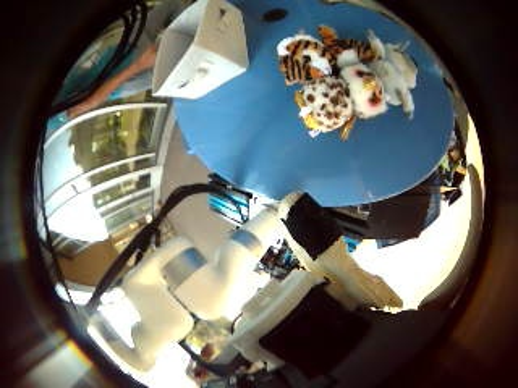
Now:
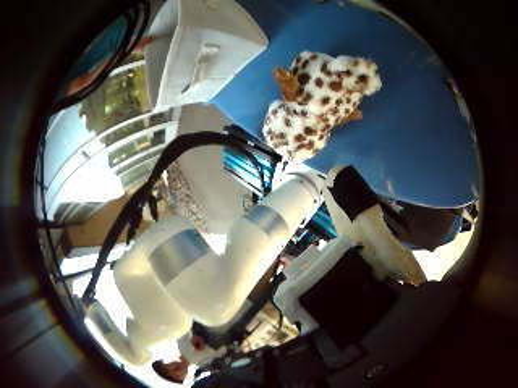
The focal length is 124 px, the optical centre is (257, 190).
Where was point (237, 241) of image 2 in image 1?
[225, 255]
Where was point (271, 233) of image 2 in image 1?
[250, 248]
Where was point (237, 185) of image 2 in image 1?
[222, 222]
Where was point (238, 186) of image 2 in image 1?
[224, 223]
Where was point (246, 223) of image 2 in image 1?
[231, 242]
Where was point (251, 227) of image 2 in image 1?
[235, 244]
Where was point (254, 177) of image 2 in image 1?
[235, 212]
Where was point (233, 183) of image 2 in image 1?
[220, 223]
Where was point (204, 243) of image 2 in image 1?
[201, 258]
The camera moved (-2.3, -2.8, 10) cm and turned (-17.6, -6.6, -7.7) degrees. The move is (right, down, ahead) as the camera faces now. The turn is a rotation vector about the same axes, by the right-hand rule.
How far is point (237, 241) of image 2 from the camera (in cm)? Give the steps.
Same point in image 1: (225, 255)
Lens distortion: too large to triangulate
Depth by eye ≈ 17.5 cm
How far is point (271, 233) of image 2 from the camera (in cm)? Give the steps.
Same point in image 1: (250, 248)
Lens distortion: small
Without the rotation = (250, 248) rotated by (17.6, 6.6, 7.7) degrees = (260, 206)
Shift in y = 206 - 233 = -27 px
Pixels from centre = 206 - 190 = 16 px
Depth = (focal length × move down - pixels from centre × move ahead) / shift = (124 × (-2.8) - 16 × 10) / (-27) = (-347.2 - 160) / (-27) = -507.2 / (-27) = 18.8 cm
